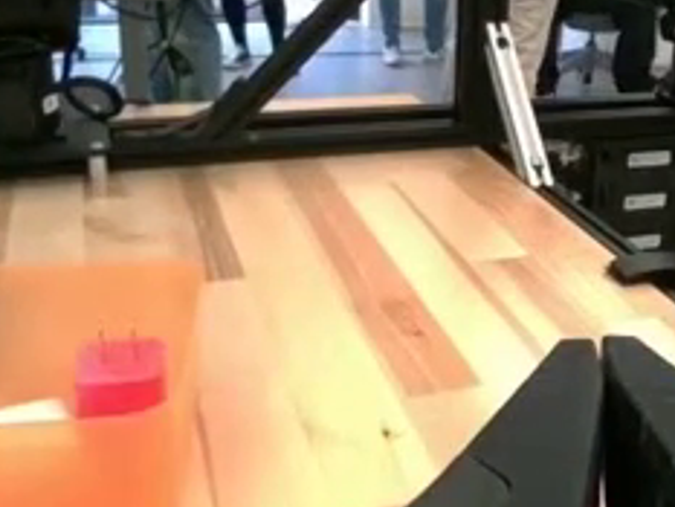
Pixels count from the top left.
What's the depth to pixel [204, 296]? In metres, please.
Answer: The camera is 0.551 m from pixel [204, 296].
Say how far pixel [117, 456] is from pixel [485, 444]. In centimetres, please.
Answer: I'd say 26.9 cm.
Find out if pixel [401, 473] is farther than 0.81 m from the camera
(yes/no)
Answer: no
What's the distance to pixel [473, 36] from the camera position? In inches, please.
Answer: About 30.0 in from the camera.
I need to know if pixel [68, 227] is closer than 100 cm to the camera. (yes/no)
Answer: yes
